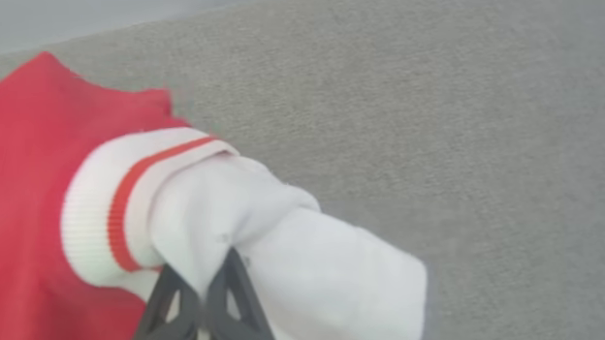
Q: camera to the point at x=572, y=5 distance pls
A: 373 mm
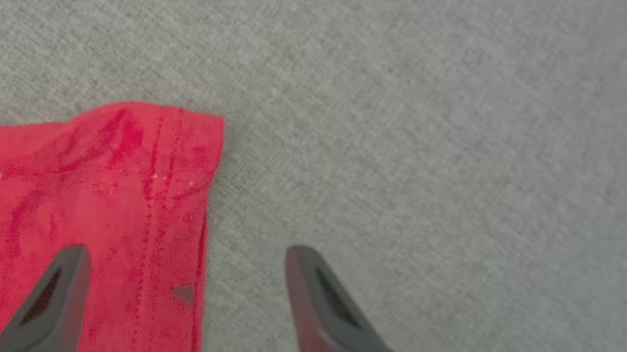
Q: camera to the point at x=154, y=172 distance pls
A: 143 mm
